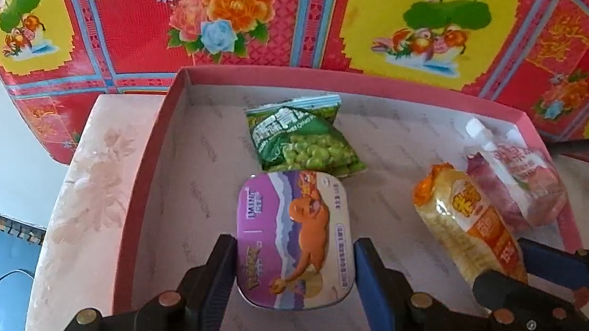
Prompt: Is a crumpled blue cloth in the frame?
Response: No

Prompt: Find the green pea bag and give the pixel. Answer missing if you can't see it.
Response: column 305, row 139

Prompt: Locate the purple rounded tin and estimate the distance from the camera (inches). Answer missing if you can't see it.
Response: column 291, row 239, 4.4 in

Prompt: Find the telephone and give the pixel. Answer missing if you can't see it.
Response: missing

